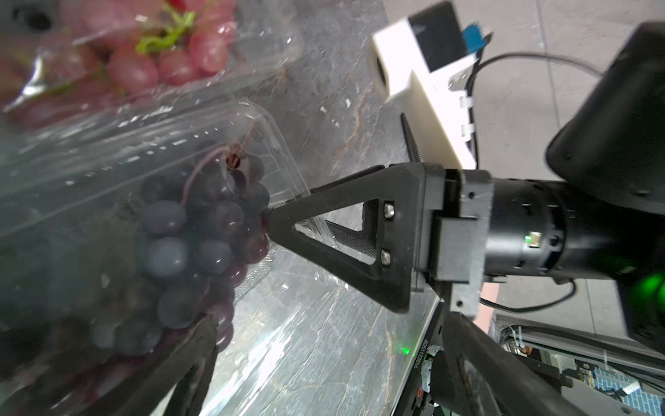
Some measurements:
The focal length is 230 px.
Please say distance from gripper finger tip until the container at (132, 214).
Close to 13.4 cm.
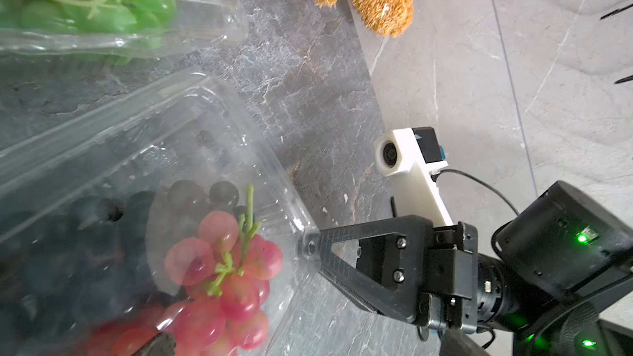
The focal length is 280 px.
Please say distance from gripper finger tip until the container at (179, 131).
Close to 15.7 cm.
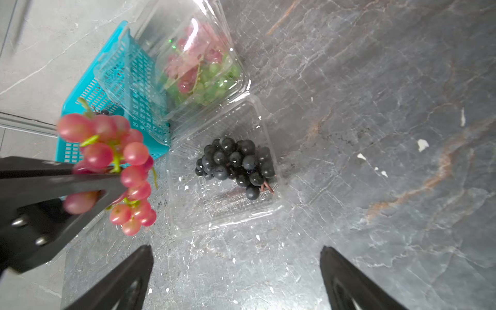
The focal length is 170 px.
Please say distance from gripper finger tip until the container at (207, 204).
Close to 20.1 cm.
